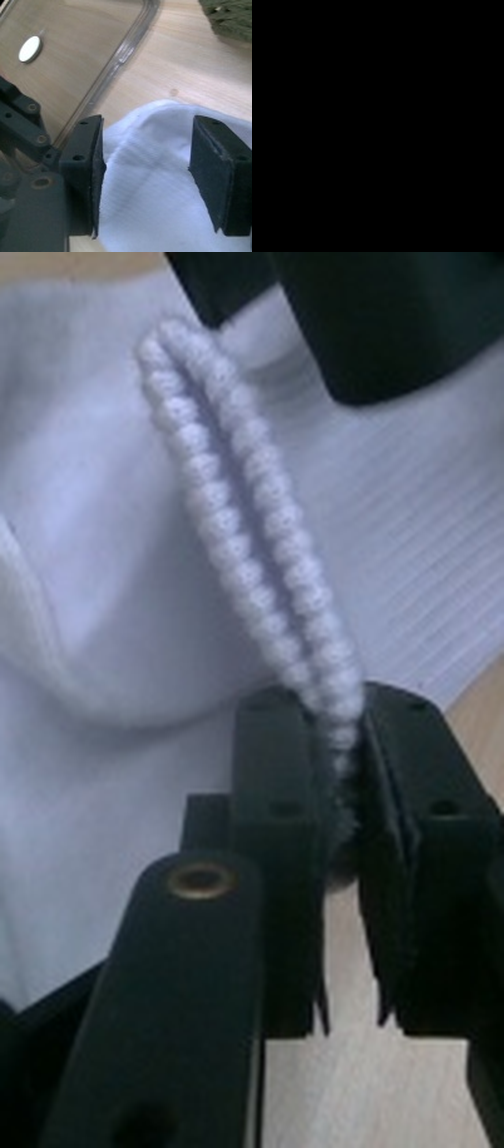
the white sock at 153,214 distance from viewpoint (cm) ... 15.6
the surface at 173,166 distance from viewpoint (cm) ... 15.4
the surface at 50,53 distance from viewpoint (cm) ... 29.6
the surface at 103,33 distance from viewpoint (cm) ... 25.4
the surface at 39,28 distance from viewpoint (cm) ... 33.4
